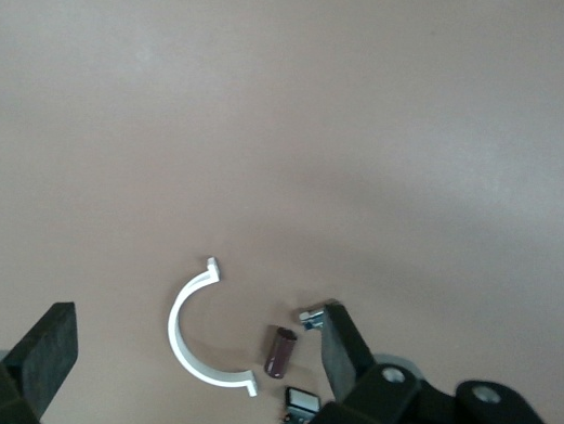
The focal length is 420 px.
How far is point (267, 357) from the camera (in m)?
0.589
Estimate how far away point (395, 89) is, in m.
0.530
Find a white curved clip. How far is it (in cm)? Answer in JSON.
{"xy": [245, 378], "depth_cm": 57.7}
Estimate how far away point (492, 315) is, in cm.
55.8
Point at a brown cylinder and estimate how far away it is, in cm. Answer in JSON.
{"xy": [285, 337], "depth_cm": 55.9}
